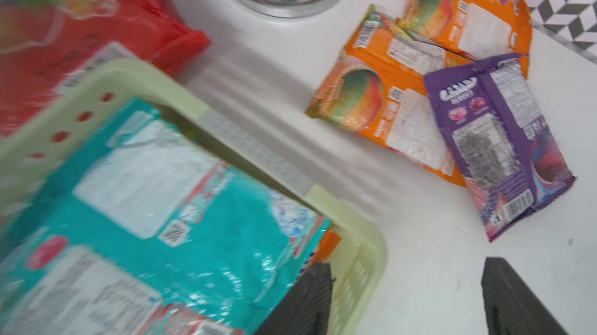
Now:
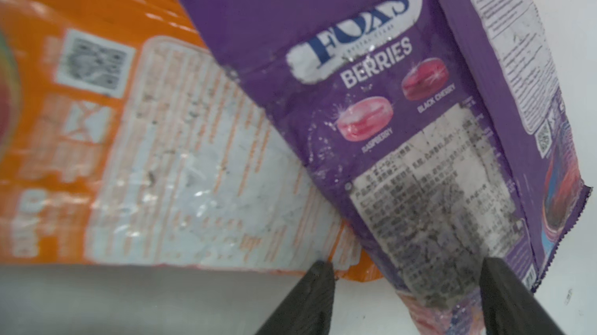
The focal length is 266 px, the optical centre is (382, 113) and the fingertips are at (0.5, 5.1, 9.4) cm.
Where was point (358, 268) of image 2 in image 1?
[452, 177]
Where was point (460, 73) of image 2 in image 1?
[490, 102]
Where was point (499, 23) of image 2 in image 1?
[504, 87]
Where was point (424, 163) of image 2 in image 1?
[477, 130]
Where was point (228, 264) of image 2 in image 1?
[413, 156]
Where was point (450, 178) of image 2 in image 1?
[486, 136]
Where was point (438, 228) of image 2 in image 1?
[482, 153]
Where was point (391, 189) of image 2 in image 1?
[465, 136]
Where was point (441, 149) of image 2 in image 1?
[483, 126]
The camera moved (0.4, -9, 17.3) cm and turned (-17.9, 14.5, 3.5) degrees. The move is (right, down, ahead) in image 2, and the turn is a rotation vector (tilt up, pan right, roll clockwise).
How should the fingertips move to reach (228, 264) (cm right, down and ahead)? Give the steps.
Same point in image 1: (413, 156)
Lens distortion: small
Without the rotation = (413, 156) rotated by (17.9, -14.5, -3.5) degrees = (345, 72)
Disparity in y = 72 - 264 = -192 px
Pixels from centre = 72 - 113 = -41 px
Depth = (focal length × move down - pixels from centre × move ahead) / disparity = (266 × (-9) - (-41) × 17.3) / (-192) = (-2394 - (-709.3)) / (-192) = -1684.7 / (-192) = 8.8 cm
Right of the camera ≈ -5.1 cm
Down from the camera ≈ 4.7 cm
From the fingertips = (right, down, depth) - fingertips = (-5.1, 4.7, 8.8) - (0.5, 5.1, 9.4) = (-5.6, -0.4, -0.6) cm
Between the fingers? no
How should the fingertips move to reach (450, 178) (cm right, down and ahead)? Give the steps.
Same point in image 1: (486, 136)
Lens distortion: small
Without the rotation = (486, 136) rotated by (17.9, -14.5, -3.5) degrees = (414, 48)
Disparity in y = 48 - 178 = -130 px
Pixels from centre = 48 - 113 = -65 px
Depth = (focal length × move down - pixels from centre × move ahead) / disparity = (266 × (-9) - (-65) × 17.3) / (-130) = (-2394 - (-1124.5)) / (-130) = -1269.5 / (-130) = 9.8 cm
Right of the camera ≈ 2.5 cm
Down from the camera ≈ 2.2 cm
From the fingertips = (right, down, depth) - fingertips = (2.5, 2.2, 9.8) - (0.5, 5.1, 9.4) = (2.0, -2.9, 0.4) cm
Between the fingers? no
